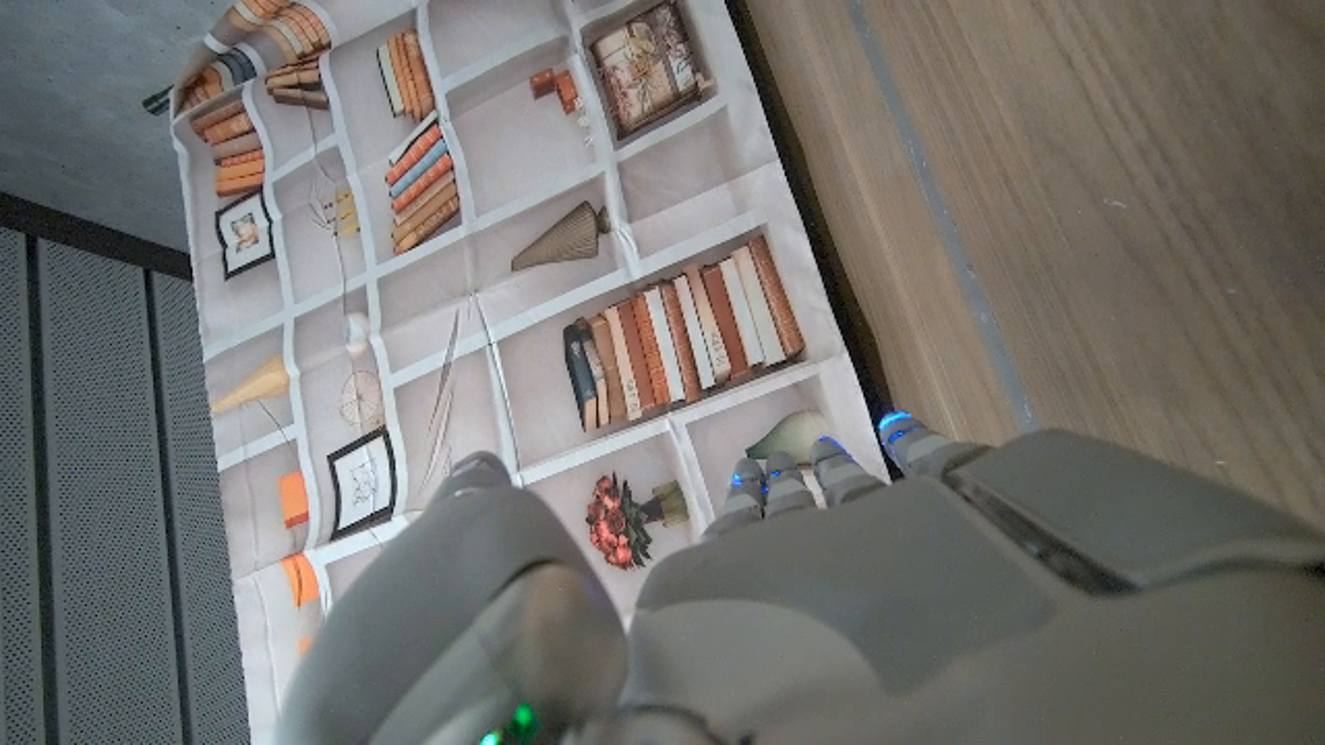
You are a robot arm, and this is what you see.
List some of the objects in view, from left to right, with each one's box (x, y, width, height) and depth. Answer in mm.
grey perforated panel: [153, 275, 95, 468], 965 mm
bookshelf print fabric backdrop: [172, 0, 712, 743], 623 mm

